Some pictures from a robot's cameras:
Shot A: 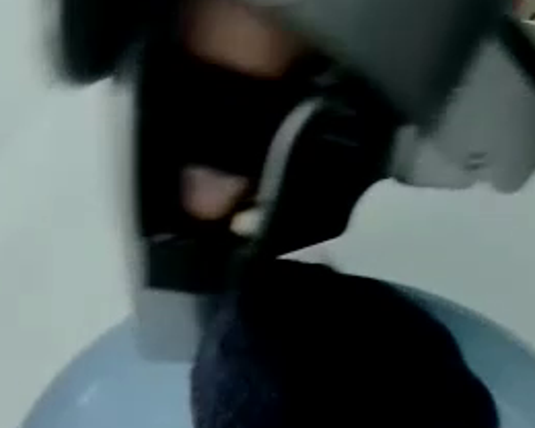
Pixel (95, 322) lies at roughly 17 cm from the camera.
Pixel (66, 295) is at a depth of 20 cm.
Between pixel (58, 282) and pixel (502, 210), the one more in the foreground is pixel (502, 210).
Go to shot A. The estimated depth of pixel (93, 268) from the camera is 21 cm.
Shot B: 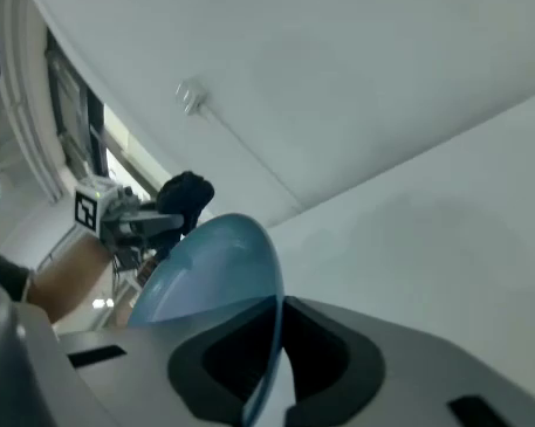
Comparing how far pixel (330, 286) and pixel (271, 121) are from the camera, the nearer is pixel (330, 286).
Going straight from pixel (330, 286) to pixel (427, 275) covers 14 cm.
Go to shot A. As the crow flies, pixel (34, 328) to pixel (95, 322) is 6 cm.
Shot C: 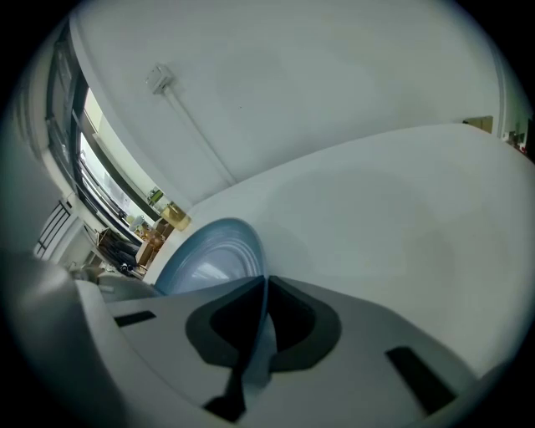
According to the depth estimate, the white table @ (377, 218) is 13 cm from the camera.
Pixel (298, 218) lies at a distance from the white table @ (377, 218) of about 11 cm.
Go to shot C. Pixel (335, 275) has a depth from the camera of 12 cm.
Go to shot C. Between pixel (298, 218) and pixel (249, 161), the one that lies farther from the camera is pixel (249, 161).
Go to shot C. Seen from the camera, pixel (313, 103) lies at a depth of 29 cm.
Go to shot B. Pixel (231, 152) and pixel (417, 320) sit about 59 cm from each other.
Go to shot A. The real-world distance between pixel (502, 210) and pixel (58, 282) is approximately 30 cm.
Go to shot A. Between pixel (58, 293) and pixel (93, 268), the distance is 3 cm.
